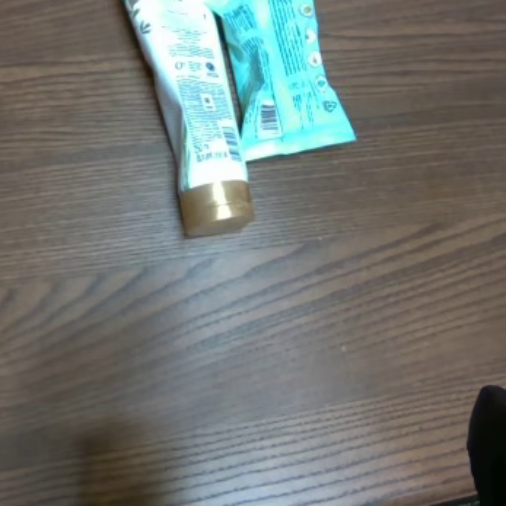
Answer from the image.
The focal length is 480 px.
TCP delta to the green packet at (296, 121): Right 2 in; up 0 in; forward 11 in.
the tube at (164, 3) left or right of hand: Left.
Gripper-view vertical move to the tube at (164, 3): Up.
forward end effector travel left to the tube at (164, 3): 12 in.
